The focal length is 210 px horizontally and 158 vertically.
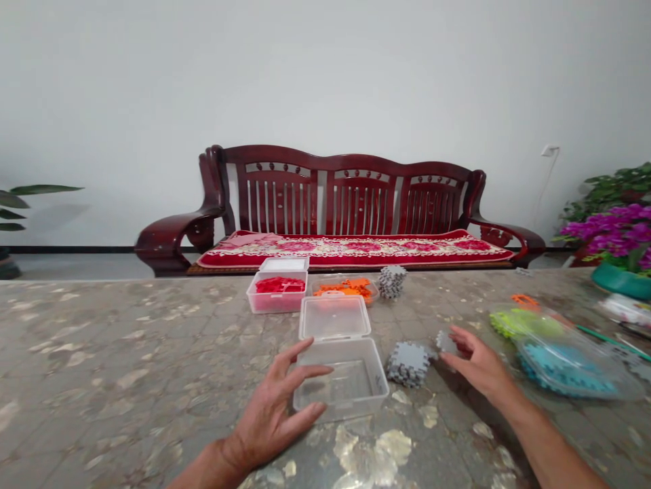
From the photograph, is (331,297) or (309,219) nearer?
(331,297)

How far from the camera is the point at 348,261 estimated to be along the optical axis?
0.982m

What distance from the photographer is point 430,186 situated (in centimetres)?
134.8

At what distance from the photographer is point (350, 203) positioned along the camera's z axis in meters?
1.354

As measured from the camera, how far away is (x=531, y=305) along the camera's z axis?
1.638 ft

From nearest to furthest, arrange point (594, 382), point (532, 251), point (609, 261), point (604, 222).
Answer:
point (594, 382) → point (604, 222) → point (609, 261) → point (532, 251)

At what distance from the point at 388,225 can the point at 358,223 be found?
210mm

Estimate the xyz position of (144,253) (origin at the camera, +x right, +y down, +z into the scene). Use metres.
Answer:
(-0.633, 0.043, 0.896)

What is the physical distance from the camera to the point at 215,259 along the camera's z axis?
0.989m

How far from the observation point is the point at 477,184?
127.0 centimetres

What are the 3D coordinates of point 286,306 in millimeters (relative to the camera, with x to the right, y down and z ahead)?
(-83, 185, 509)

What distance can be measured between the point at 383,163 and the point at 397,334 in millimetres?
1250

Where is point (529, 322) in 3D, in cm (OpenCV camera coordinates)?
(44.1, 22.5, 39.5)

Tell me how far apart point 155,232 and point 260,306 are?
68.4cm

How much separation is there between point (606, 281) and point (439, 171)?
3.655 feet

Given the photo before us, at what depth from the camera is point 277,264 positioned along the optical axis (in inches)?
24.01

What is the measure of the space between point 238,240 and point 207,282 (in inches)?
25.22

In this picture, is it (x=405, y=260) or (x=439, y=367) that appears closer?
(x=439, y=367)

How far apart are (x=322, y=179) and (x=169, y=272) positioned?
95.7 centimetres

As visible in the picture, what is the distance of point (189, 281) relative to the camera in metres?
0.661

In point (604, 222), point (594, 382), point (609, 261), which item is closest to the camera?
point (594, 382)

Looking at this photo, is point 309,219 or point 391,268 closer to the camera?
point 391,268

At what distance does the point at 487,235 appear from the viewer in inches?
48.55
